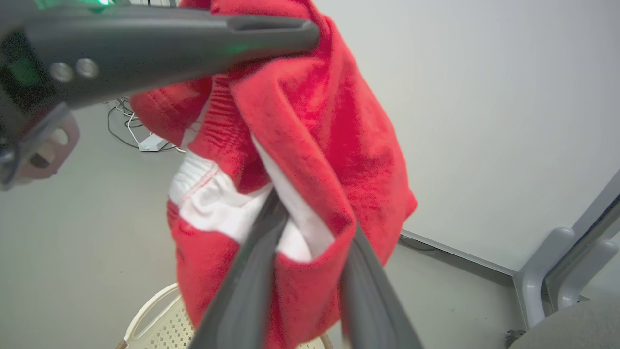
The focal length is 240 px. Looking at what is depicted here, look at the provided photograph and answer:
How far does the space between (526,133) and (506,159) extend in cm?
6.1

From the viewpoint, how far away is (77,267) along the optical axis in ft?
1.928

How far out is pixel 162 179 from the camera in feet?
3.005

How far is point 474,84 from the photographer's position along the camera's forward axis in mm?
442

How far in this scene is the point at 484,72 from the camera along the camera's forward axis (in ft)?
1.401

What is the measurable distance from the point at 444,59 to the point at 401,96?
10.2 cm

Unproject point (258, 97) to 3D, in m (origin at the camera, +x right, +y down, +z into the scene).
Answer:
(-0.014, -0.022, 0.070)

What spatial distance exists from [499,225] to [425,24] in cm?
47.1

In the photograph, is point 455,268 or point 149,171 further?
point 149,171

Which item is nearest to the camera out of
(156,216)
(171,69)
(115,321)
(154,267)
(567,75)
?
(171,69)

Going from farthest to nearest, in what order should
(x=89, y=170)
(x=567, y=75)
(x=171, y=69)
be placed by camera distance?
(x=89, y=170)
(x=567, y=75)
(x=171, y=69)

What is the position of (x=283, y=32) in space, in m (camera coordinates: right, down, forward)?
(-0.008, -0.044, 0.074)

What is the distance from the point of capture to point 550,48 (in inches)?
14.47

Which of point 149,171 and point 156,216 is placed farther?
point 149,171

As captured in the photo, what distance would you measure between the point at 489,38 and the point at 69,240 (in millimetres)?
1125

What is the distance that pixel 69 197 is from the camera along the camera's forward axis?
80.4 centimetres

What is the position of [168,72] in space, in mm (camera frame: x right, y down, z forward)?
(-39, -28, 66)

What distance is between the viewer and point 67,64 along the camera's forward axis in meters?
0.055

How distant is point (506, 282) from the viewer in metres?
0.626

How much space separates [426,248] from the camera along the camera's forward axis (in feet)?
2.346

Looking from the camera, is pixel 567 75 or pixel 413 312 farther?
pixel 413 312

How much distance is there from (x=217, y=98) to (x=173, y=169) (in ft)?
3.398

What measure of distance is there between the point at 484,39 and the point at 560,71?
13.5cm
